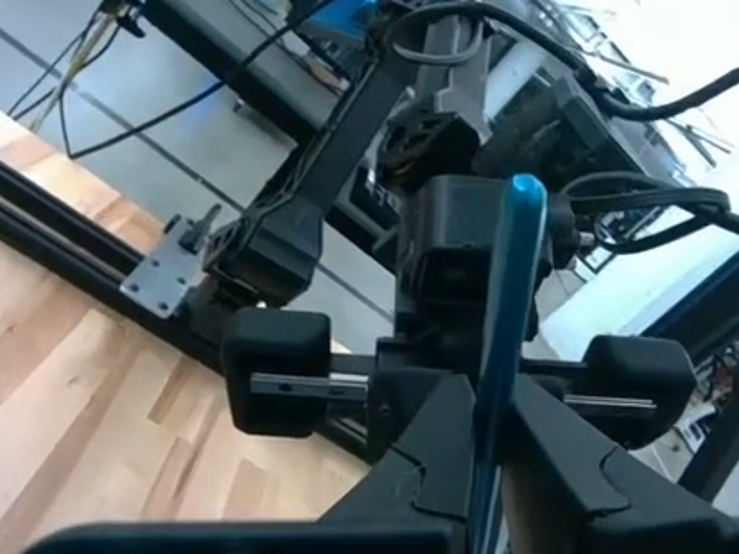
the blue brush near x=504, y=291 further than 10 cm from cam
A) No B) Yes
A
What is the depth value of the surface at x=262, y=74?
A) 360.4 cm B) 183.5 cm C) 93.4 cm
C
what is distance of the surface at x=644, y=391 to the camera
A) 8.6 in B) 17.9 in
A
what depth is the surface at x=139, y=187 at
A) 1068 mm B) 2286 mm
B
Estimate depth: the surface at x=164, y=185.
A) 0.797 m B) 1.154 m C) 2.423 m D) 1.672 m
C
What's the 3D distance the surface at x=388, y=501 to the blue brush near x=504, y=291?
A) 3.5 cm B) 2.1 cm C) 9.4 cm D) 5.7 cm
A
